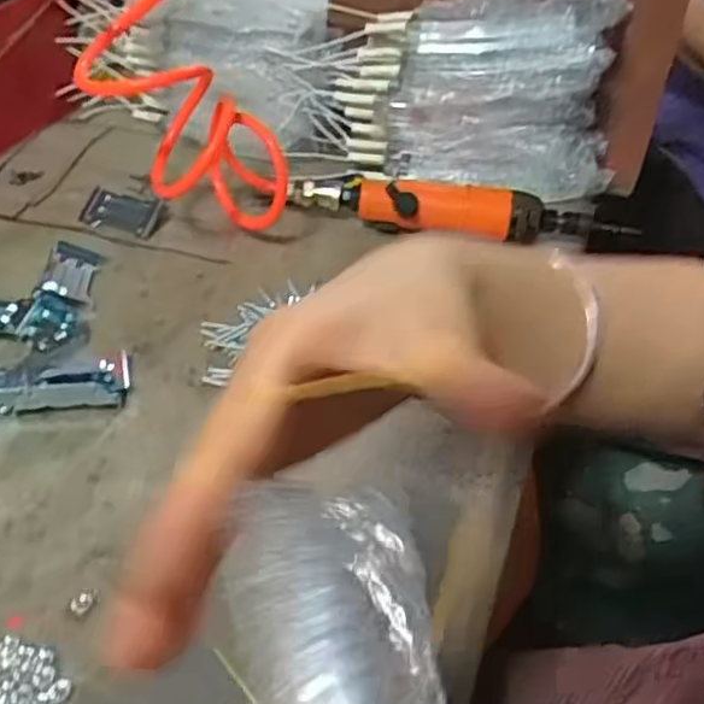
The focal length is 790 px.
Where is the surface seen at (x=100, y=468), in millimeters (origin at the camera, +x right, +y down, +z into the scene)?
(-135, 63, 428)

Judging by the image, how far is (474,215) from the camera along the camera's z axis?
613 mm

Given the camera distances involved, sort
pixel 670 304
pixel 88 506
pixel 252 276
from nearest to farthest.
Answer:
pixel 670 304, pixel 88 506, pixel 252 276

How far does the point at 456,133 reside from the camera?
0.630 meters

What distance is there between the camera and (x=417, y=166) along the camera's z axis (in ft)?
2.175

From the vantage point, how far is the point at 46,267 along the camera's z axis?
0.545 m

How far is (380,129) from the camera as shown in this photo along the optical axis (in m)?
0.655

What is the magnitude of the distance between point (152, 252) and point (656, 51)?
42.1 cm

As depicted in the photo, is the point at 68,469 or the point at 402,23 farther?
the point at 402,23

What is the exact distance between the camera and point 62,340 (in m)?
0.500

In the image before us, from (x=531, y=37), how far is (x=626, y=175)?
0.173 m

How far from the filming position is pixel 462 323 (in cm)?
23.9

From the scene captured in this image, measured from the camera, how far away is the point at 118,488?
0.419 m

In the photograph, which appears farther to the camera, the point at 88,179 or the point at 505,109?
the point at 88,179

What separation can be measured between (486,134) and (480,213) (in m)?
0.067

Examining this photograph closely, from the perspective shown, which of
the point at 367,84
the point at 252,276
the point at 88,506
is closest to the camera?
the point at 88,506

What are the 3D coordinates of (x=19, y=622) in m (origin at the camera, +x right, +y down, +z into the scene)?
(-0.150, 0.122, 0.359)

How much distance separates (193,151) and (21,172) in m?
0.154

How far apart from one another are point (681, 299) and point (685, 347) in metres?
0.026

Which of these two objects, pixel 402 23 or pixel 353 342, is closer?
pixel 353 342

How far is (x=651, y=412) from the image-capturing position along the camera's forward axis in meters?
0.376

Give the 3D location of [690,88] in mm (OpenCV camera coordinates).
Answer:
(404, -315, 939)

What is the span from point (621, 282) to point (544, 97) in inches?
11.44
